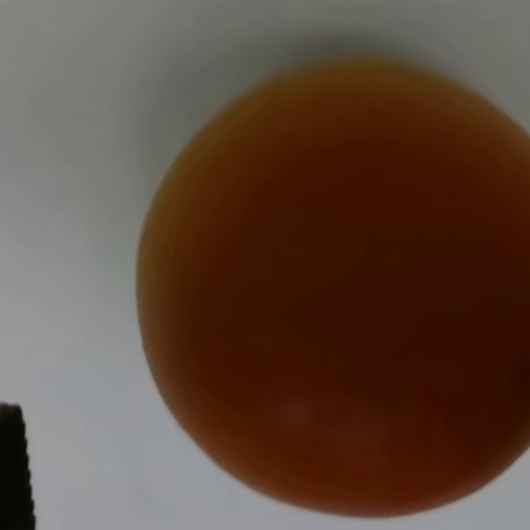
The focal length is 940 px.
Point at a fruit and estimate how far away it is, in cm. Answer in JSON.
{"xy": [365, 298], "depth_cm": 11.2}
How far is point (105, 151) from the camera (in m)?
0.149
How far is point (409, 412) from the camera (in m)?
0.115
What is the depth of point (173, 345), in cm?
11.9
